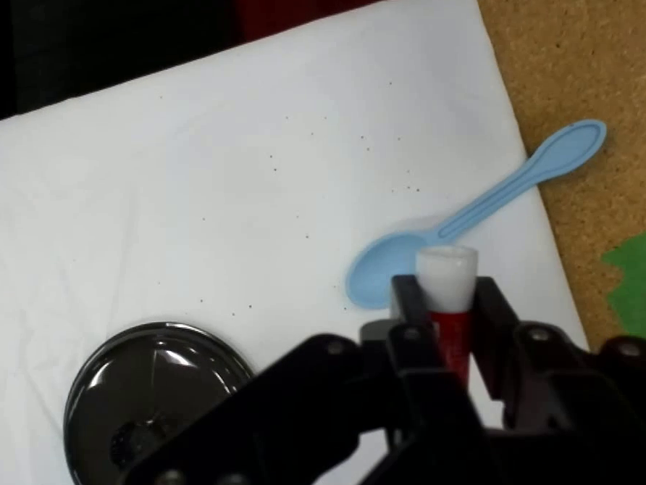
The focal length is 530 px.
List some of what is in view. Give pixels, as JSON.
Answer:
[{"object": "blue spoon", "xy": [388, 268]}]

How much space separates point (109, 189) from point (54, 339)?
94 millimetres

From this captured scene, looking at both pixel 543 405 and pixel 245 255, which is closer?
pixel 543 405

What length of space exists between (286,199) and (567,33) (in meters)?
0.167

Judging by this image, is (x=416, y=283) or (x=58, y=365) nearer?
(x=416, y=283)

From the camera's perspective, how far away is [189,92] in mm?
306

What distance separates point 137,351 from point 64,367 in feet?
0.175

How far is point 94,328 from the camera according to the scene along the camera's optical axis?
316 mm

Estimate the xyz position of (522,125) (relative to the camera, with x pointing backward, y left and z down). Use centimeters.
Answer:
(-26.9, -10.3, -6.0)

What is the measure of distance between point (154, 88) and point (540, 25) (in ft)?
0.696

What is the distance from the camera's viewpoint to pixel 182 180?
306mm

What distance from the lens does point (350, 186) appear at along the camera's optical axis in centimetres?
28.5

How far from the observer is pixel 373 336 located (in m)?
0.138

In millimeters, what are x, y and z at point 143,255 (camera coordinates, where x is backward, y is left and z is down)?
(-311, 103, 8)

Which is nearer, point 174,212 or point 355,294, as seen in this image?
point 355,294

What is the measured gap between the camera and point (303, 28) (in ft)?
0.957

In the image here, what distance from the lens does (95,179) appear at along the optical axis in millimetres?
318

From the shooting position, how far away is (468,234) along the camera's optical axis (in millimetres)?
267
